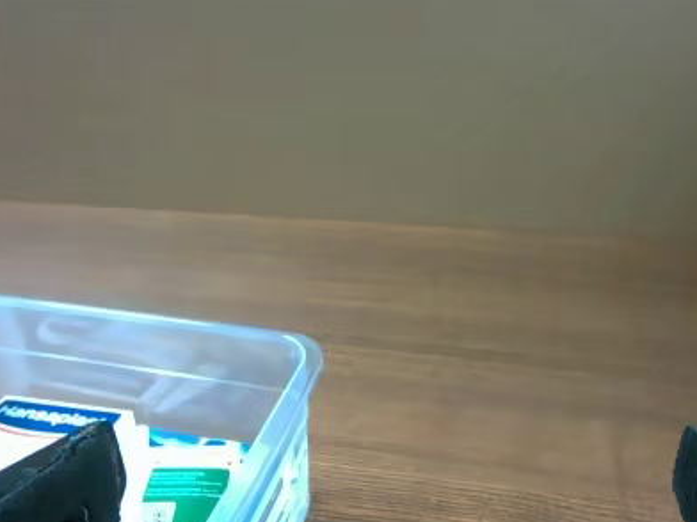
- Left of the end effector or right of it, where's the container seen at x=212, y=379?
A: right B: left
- B
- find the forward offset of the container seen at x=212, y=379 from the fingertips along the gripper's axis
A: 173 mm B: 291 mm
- A
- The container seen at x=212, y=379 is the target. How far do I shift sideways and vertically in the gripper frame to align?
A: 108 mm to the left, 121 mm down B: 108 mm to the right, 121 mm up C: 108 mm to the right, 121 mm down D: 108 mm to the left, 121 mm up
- A
